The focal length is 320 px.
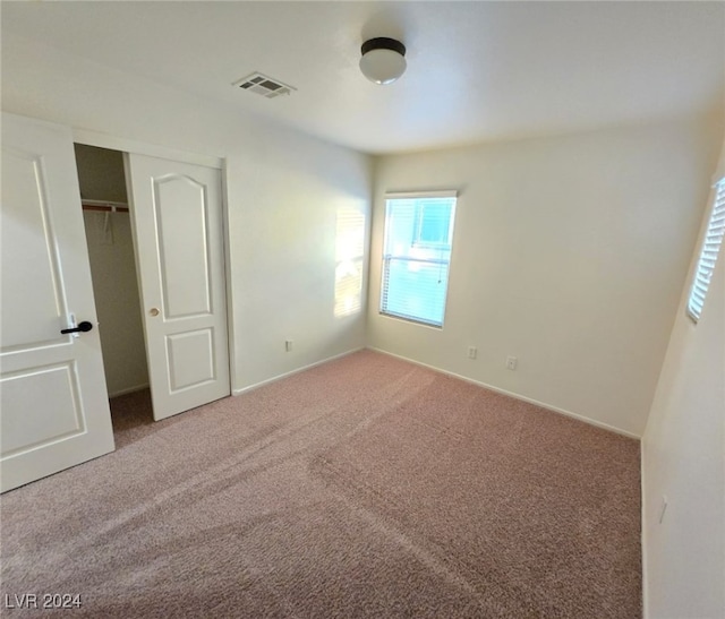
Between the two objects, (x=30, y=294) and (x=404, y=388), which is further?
(x=404, y=388)

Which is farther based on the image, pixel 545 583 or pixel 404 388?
pixel 404 388

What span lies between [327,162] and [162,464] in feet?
9.87

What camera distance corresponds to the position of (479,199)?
324 centimetres

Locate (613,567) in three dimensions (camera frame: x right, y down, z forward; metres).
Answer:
(1.26, 1.29, 1.61)

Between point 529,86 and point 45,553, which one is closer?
point 45,553

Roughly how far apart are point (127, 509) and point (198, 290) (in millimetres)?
1539

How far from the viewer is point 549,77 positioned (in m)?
1.78

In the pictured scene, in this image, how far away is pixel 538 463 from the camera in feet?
7.70

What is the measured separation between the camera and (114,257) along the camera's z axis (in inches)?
112

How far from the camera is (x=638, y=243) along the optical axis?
253 cm

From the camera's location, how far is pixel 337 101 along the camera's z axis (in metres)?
2.27

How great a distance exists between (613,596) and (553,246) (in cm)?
244

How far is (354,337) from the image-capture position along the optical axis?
4320 millimetres

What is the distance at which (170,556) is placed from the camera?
156cm

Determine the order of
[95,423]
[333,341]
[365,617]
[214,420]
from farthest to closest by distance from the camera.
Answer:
[333,341]
[214,420]
[95,423]
[365,617]

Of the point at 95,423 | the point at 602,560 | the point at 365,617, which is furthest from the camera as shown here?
the point at 95,423

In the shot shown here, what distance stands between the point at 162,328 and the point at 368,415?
182 centimetres

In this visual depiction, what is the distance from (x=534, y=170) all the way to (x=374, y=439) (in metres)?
2.72

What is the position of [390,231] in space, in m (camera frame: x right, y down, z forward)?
(0.34, -0.97, 4.00)

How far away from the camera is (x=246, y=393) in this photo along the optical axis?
312cm

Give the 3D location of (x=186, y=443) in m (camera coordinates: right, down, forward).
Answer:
(-1.30, 0.98, 2.37)

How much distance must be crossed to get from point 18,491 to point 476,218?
400cm
